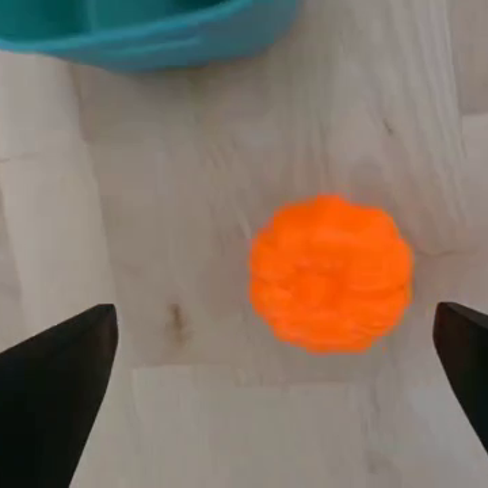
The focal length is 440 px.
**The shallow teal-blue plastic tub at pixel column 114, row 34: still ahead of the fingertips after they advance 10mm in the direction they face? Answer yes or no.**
yes

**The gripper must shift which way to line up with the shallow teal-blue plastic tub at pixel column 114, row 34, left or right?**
left

